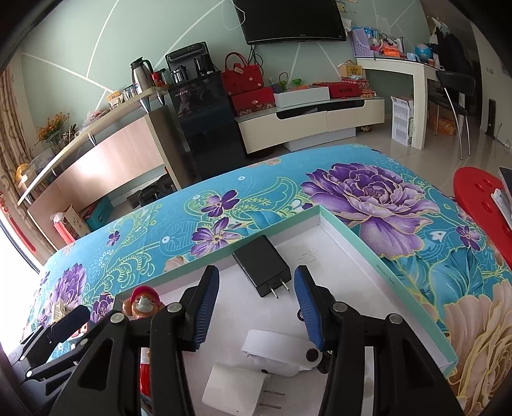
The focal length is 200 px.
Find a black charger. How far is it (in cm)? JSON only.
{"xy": [265, 269], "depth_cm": 18.3}
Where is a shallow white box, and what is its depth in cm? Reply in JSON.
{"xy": [290, 99], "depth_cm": 115.0}
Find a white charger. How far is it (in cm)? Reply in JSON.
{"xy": [237, 383], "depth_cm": 10.7}
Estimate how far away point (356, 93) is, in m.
1.230
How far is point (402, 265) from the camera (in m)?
0.163
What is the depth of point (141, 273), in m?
0.256
